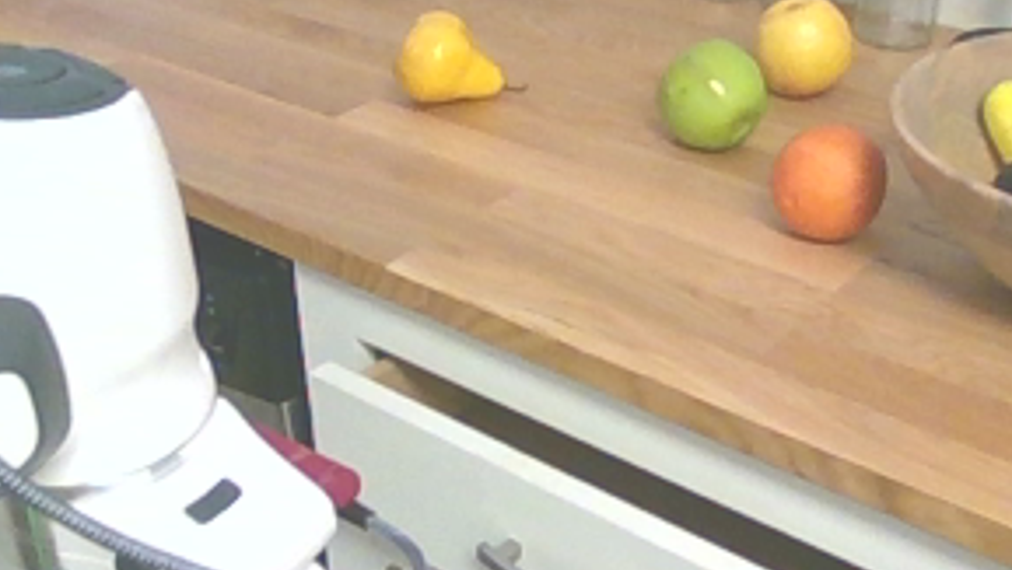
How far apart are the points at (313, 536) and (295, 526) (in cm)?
0.8
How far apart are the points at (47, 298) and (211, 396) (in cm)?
9.1
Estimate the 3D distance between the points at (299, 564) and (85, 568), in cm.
7.2
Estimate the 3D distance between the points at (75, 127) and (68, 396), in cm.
8.3
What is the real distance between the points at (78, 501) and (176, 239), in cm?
9.5
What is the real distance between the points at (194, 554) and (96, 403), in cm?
6.0
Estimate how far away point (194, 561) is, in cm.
44.7
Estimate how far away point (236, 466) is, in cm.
47.8
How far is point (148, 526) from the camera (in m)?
0.453
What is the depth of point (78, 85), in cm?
40.4
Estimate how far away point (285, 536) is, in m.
0.462
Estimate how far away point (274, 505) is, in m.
0.469
